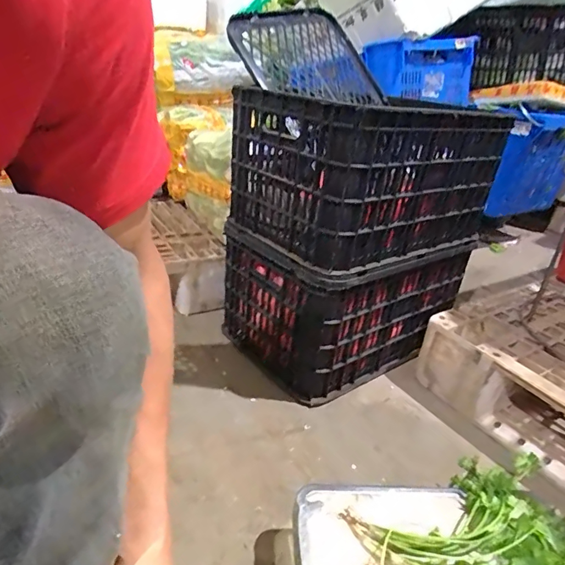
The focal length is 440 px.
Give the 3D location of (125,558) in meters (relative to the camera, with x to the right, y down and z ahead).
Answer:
(-0.119, 0.209, 0.331)

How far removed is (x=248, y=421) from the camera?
0.78m

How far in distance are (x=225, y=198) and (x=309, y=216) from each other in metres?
0.37

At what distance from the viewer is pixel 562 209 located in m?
1.89

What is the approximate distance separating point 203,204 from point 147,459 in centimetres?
84.7

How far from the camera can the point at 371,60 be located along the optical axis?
1250mm

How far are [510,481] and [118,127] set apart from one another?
577 mm

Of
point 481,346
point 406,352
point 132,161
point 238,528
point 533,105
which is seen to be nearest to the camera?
point 132,161

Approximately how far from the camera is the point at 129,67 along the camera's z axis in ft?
0.81

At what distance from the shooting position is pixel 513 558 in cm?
48.0

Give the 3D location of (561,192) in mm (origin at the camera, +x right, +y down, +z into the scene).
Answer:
(1106, -356, 1735)

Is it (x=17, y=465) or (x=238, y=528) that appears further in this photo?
(x=238, y=528)

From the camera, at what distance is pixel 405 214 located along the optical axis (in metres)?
0.76

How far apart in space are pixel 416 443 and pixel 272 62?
0.77 m

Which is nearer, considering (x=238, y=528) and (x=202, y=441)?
(x=238, y=528)

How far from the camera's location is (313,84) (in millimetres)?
904

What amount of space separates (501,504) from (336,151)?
511 millimetres

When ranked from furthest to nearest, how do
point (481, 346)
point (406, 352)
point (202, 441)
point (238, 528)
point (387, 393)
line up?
point (406, 352)
point (387, 393)
point (481, 346)
point (202, 441)
point (238, 528)

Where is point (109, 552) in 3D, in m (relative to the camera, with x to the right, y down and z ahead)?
(-0.118, 0.183, 0.298)

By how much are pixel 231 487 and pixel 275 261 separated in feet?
1.25

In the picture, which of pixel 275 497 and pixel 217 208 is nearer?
pixel 275 497

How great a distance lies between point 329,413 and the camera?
2.710 feet

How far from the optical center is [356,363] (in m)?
0.87
